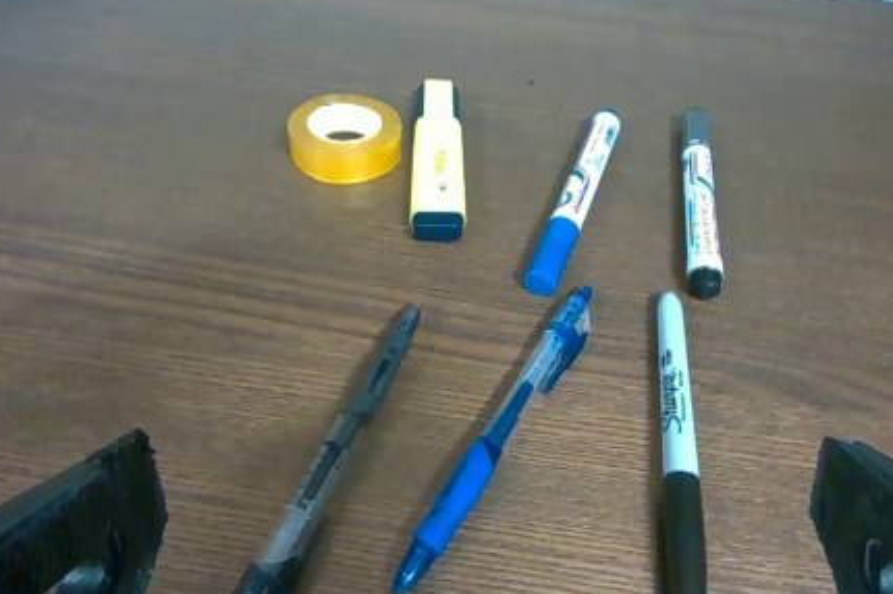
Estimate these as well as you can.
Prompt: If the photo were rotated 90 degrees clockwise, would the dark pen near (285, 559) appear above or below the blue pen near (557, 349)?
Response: above

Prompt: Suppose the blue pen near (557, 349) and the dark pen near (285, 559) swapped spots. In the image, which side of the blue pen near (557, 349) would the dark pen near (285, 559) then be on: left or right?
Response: right

